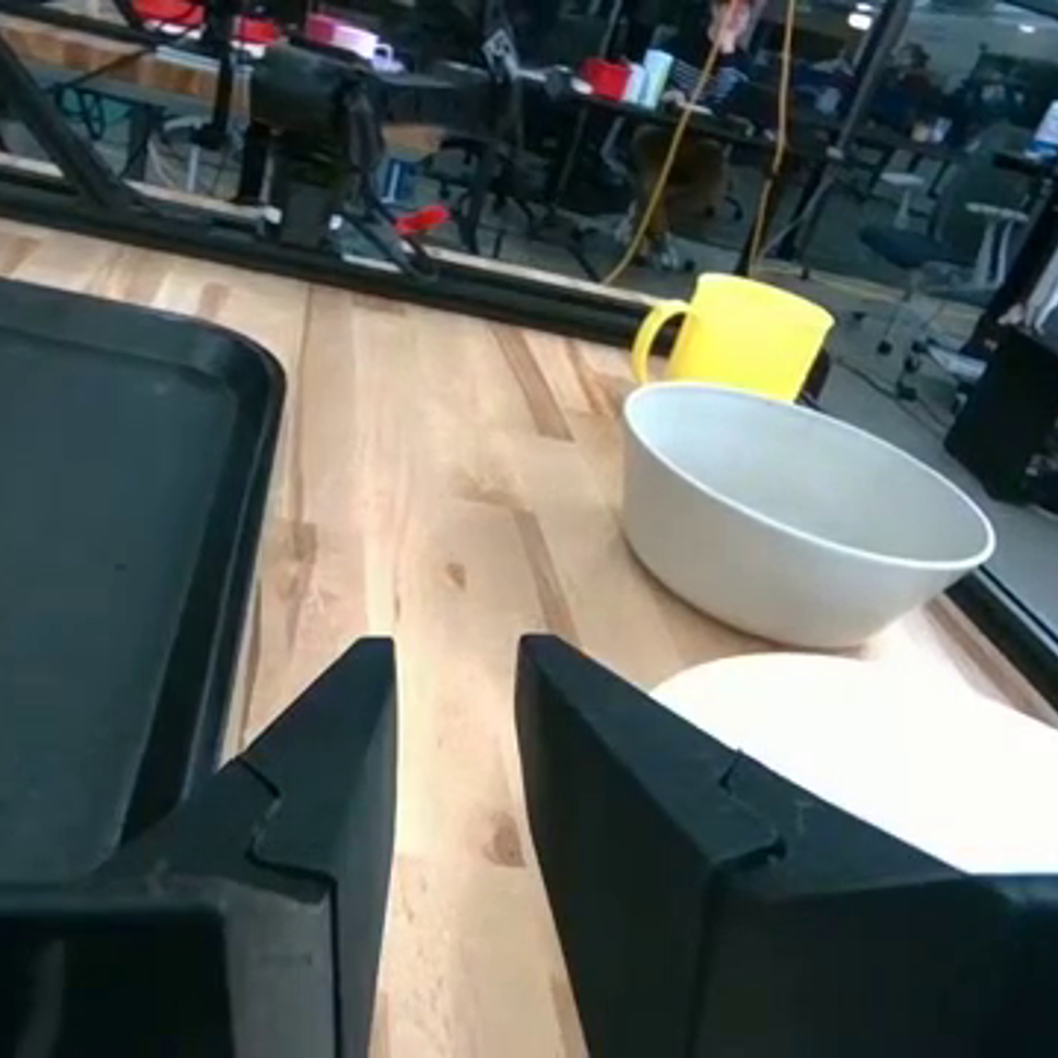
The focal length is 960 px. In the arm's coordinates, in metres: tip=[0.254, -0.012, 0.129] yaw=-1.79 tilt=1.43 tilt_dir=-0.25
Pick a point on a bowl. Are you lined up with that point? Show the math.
Bowl: pixel (818, 571)
Going straight down, the gripper lands: below the picture
Error right in the picture ~ 0.167 m
Error up in the picture ~ 0.213 m
Picture right, in the arm's axes = (cos(yaw), sin(yaw)) = (cos(-1.79), sin(-1.79)) = (-0.217, -0.976)
Picture up, in the arm's axes = (-sin(yaw), cos(yaw)) = (0.976, -0.217)
Move = error right * picture right + error up * picture up = 0.167 * (-0.217, -0.976) + 0.213 * (0.976, -0.217) = (0.172, -0.209) m
Goal = tip + move = (0.254, -0.012) + (0.172, -0.209) = (0.426, -0.221) m
Distance to move = sqrt(0.172**2 + (-0.209)**2) = 0.271 m
Lined up (within 0.02 m)? 0.271 >= 0.02, so no
